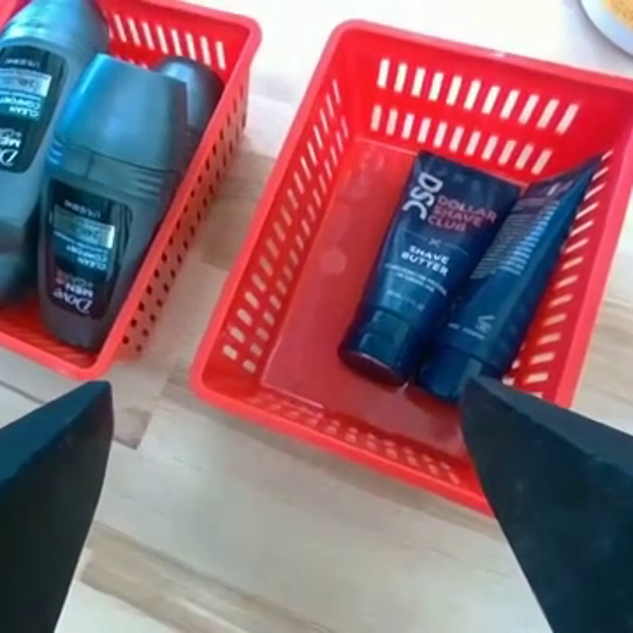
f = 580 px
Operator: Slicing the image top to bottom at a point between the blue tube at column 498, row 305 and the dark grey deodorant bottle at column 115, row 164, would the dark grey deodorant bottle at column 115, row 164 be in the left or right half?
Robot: Left.
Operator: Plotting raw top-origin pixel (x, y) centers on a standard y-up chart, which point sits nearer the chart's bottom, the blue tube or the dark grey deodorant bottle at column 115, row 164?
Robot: The dark grey deodorant bottle.
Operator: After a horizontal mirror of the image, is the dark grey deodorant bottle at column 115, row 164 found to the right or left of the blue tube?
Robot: Right.
